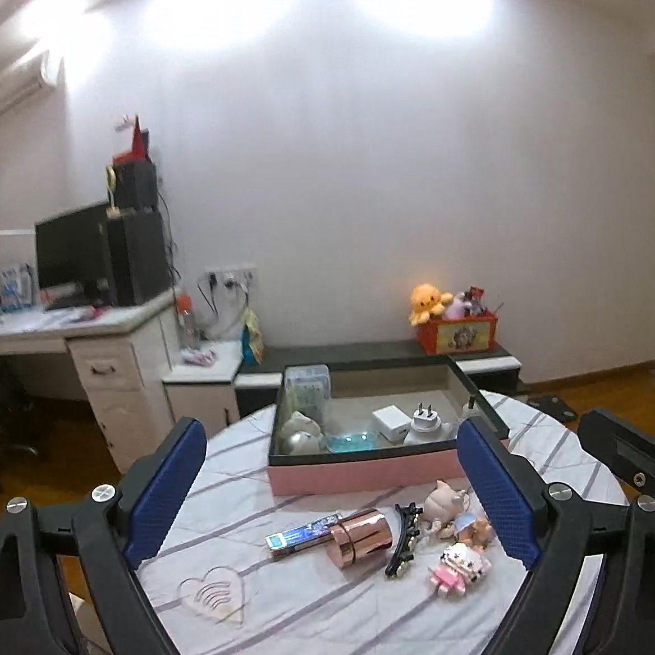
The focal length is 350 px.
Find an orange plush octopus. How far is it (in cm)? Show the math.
Location: (427, 303)
Endpoints: (410, 299), (441, 313)
Size in the image = sqrt((441 - 410)**2 + (313 - 299)**2) = 34 px
Actual size ~ 14.0 cm
Depth = focal length * actual size / size in the image = 350 * 14.0 / 34 = 144.1 cm
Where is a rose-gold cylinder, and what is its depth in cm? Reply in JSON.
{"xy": [362, 534], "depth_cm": 25.2}
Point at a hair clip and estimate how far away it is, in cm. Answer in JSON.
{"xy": [403, 557], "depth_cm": 24.8}
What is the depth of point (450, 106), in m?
1.272
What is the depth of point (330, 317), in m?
1.551
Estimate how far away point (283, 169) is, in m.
1.353
